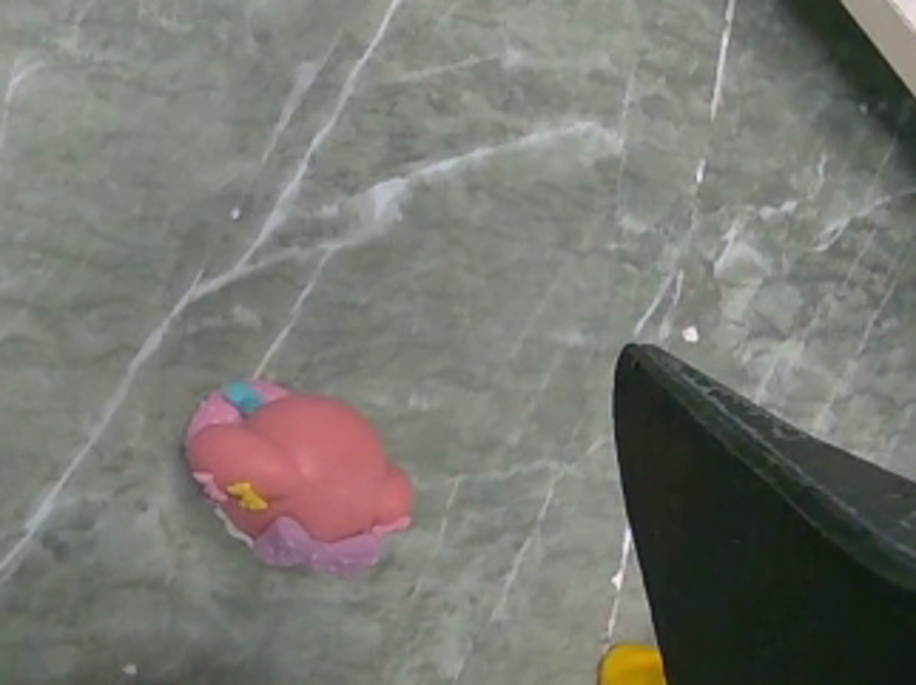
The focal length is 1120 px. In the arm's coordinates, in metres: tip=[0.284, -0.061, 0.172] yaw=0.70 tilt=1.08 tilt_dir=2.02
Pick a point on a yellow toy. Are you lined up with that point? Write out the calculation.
Yellow toy: pixel (632, 677)
Where the gripper would land, going straight down: (62, 376)
Offset right in the image ≈ 0.174 m
Offset up in the image ≈ -0.089 m
Image right, in the arm's axes = (cos(yaw), sin(yaw)) = (cos(0.70), sin(0.70)) = (0.765, 0.644)
Image up, in the arm's axes = (-sin(yaw), cos(yaw)) = (-0.644, 0.765)
Move = offset right × image right + offset up × image up = 0.174 × (0.765, 0.644) + (-0.089) × (-0.644, 0.765) = (0.190, 0.044) m
Goal = tip + move = (0.284, -0.061) + (0.190, 0.044) = (0.474, -0.017) m
Distance to move = √(0.190² + 0.044²) = 0.195 m
Lined up (within 0.02 m)? 0.195 ≥ 0.02, so no
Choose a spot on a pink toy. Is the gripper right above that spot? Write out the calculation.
Pink toy: pixel (297, 473)
Where the gripper would land, going straight down: (62, 376)
Offset right in the image ≈ 0.044 m
Offset up in the image ≈ -0.022 m
Image right, in the arm's axes = (cos(yaw), sin(yaw)) = (cos(0.70), sin(0.70)) = (0.765, 0.644)
Image up, in the arm's axes = (-sin(yaw), cos(yaw)) = (-0.644, 0.765)
Move = offset right × image right + offset up × image up = 0.044 × (0.765, 0.644) + (-0.022) × (-0.644, 0.765) = (0.048, 0.012) m
Goal = tip + move = (0.284, -0.061) + (0.048, 0.012) = (0.332, -0.049) m
Distance to move = √(0.048² + 0.012²) = 0.049 m
Lined up (within 0.02 m)? 0.049 ≥ 0.02, so no
